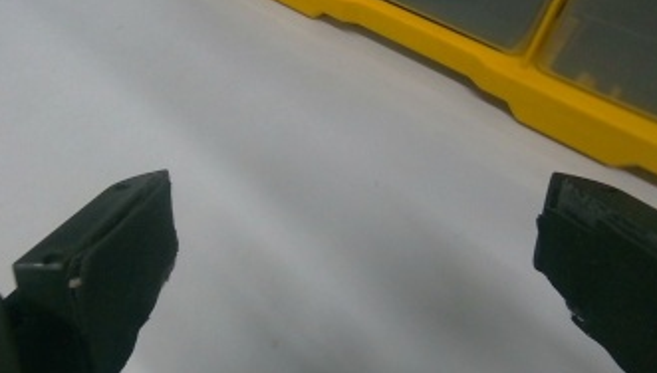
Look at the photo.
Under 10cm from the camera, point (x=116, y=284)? yes
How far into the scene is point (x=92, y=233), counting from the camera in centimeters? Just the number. 6.6
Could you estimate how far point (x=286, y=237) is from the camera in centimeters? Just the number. 18.4
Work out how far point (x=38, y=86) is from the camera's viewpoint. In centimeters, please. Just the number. 23.0
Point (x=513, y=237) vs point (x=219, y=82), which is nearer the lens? point (x=513, y=237)
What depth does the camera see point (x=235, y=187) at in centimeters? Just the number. 19.7
